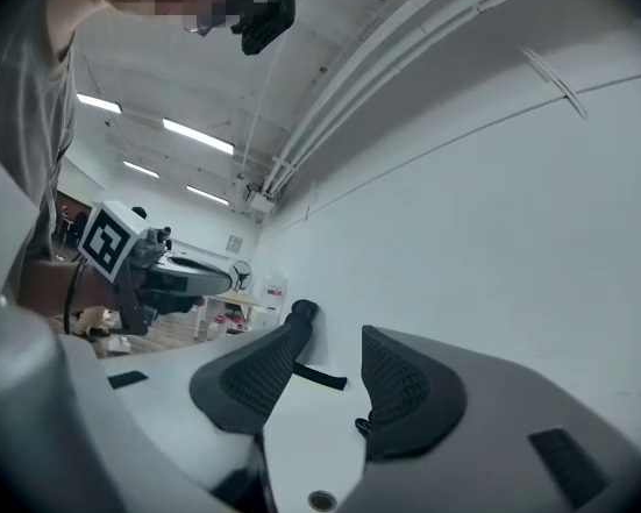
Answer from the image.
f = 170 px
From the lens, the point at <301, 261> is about one hundred ninety-six centimetres away.
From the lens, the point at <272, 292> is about two hundred ten centimetres away.
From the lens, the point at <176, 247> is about five hundred thirty-four centimetres away.
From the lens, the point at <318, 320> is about one hundred thirty-three centimetres away.
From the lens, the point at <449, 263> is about fifty-nine centimetres away.
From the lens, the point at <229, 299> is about two hundred sixty-two centimetres away.
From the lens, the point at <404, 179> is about ninety-one centimetres away.
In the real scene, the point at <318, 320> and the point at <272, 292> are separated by ninety-five centimetres, point to point.
